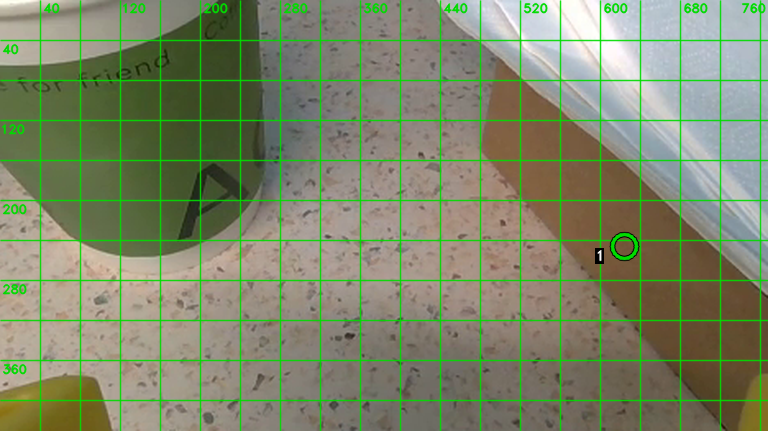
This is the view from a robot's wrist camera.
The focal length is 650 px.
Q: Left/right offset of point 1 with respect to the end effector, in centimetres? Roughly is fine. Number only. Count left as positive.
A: -6
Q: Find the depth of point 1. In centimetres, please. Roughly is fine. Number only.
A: 17
